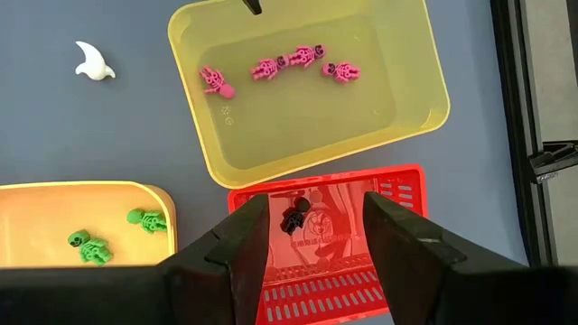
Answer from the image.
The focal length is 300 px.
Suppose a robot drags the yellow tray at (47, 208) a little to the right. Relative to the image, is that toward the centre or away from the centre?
toward the centre
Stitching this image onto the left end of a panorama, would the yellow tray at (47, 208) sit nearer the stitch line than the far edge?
no
